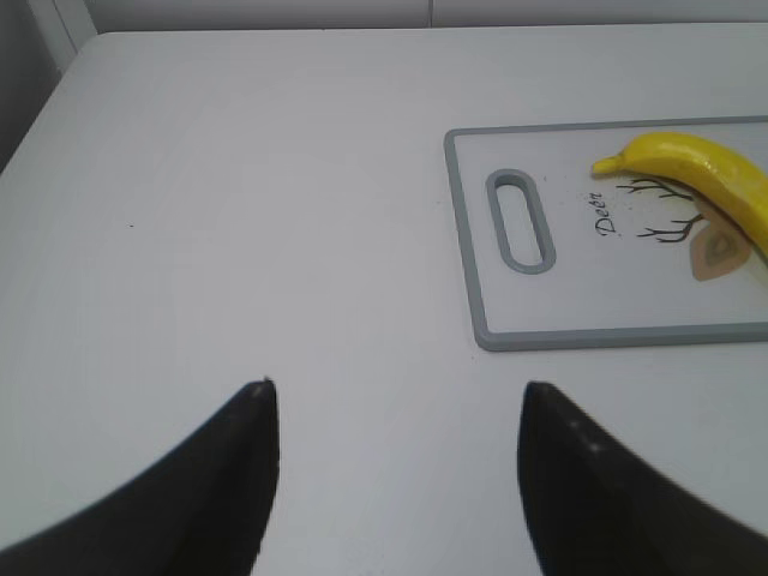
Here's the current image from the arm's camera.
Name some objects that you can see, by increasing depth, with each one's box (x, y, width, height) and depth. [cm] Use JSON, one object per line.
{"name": "white cutting board", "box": [445, 119, 323, 231], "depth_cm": 41.1}
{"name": "yellow banana", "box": [593, 132, 175, 122], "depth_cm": 43.3}

